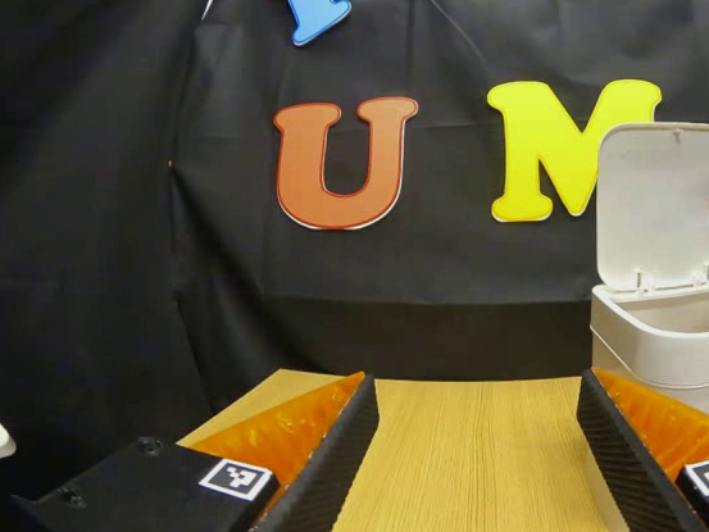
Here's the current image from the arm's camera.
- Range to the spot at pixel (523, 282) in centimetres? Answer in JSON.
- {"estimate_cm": 66.5}
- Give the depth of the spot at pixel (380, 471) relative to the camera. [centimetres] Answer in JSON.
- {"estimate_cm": 47.0}
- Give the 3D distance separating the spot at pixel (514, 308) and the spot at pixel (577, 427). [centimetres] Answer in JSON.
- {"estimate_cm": 26.3}
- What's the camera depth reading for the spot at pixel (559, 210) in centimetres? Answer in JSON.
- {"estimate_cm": 64.2}
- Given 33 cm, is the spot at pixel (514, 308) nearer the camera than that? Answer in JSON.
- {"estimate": false}
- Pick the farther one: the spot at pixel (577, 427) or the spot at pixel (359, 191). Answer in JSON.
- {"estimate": "spot at pixel (359, 191)"}
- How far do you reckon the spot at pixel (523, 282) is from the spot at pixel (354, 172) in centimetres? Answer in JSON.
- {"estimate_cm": 38.3}
